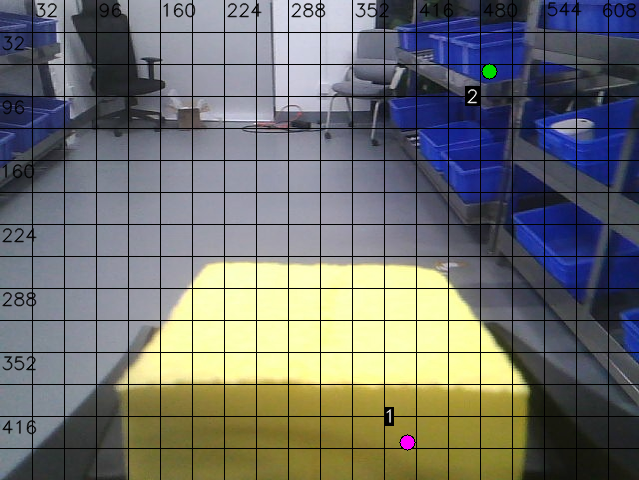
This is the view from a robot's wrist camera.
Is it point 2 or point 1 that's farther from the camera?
point 2
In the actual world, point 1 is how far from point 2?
approx. 2.3 m
